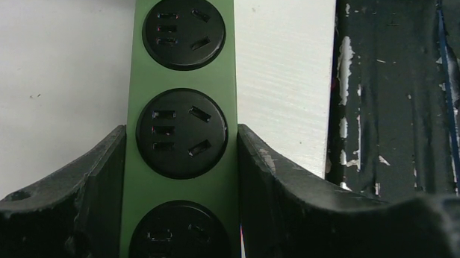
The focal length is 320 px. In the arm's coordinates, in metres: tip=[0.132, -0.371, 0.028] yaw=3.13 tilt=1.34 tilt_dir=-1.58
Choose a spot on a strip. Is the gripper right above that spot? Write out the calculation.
Strip: pixel (182, 71)
Where the gripper would land: (183, 131)
Offset right in the picture: about 0.000 m
Offset up in the picture: about 0.020 m
Picture right, in the arm's axes = (cos(yaw), sin(yaw)) = (cos(3.13), sin(3.13)) = (-1.000, 0.012)
Picture up, in the arm's axes = (-sin(yaw), cos(yaw)) = (-0.012, -1.000)
Move = offset right * picture right + offset up * picture up = 0.000 * (-1.000, 0.012) + 0.020 * (-0.012, -1.000) = (0.000, -0.020) m
Target = tip + move = (0.132, -0.371) + (0.000, -0.020) = (0.132, -0.391) m
Distance to move = sqrt(0.000^2 + (-0.020)^2) = 0.02000 m
Lined up (within 0.02 m)? 0.02000 >= 0.02, so no
